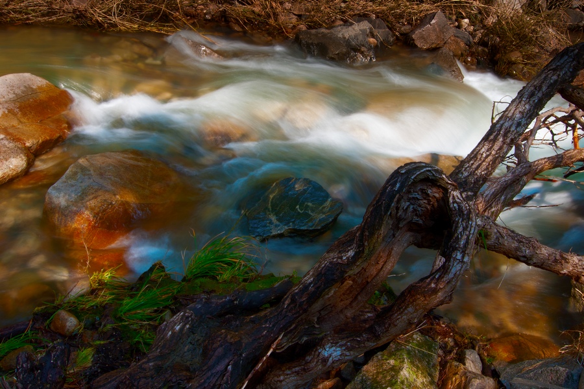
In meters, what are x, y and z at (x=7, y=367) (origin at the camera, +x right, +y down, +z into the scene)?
(-1.85, 1.13, 2.93)

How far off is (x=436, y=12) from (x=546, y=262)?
7.60 metres

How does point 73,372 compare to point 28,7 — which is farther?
point 28,7

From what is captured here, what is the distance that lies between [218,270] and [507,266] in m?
2.71

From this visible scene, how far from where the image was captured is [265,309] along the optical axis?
2896mm

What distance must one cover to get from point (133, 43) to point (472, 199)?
696cm

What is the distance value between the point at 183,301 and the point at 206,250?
63 centimetres

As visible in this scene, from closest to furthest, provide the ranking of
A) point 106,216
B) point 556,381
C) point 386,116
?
point 556,381 < point 106,216 < point 386,116

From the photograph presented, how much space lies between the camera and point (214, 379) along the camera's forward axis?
2.32 meters

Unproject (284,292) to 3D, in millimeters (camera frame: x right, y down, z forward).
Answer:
(-51, 668, 3068)

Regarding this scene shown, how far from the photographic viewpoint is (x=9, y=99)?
5.47m

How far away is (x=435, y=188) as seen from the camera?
2.46 meters

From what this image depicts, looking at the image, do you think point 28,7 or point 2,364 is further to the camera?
point 28,7

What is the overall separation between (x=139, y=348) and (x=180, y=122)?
12.4 ft

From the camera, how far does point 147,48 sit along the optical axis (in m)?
8.07

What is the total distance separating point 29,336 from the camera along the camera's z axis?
125 inches

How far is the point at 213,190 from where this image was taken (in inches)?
208

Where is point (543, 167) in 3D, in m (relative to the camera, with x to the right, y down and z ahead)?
(2.13, -0.23, 3.83)

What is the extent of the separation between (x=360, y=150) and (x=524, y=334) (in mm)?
3444

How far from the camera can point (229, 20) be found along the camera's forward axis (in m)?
9.48

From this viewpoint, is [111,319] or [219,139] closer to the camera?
[111,319]

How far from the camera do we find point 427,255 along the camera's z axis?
180 inches

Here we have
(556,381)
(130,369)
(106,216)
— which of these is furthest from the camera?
(106,216)
